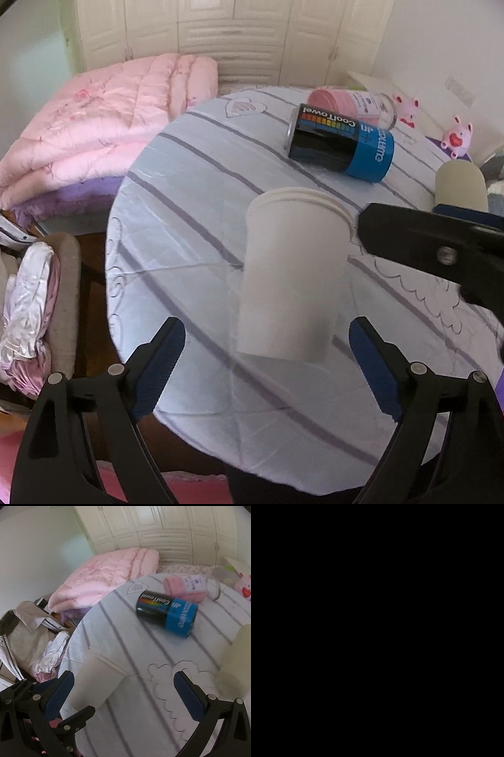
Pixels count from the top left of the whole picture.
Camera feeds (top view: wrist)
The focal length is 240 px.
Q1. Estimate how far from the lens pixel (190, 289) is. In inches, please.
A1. 6.7 in

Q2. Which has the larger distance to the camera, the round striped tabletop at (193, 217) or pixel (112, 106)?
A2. pixel (112, 106)

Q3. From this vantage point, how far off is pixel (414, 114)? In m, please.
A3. 0.492 m

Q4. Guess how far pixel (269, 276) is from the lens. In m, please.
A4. 0.123 m

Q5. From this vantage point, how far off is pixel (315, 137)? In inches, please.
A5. 8.2 in

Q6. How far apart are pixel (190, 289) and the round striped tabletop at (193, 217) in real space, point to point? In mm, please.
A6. 66 mm

